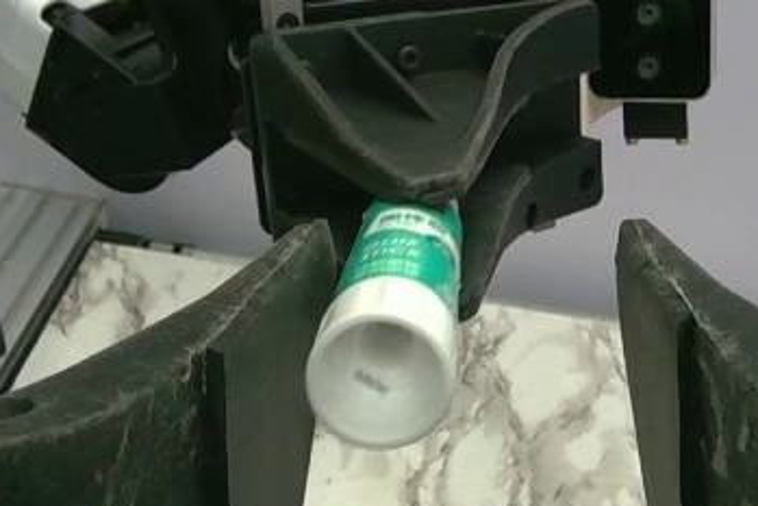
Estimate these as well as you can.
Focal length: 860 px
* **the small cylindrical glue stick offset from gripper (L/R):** 0.011 m left
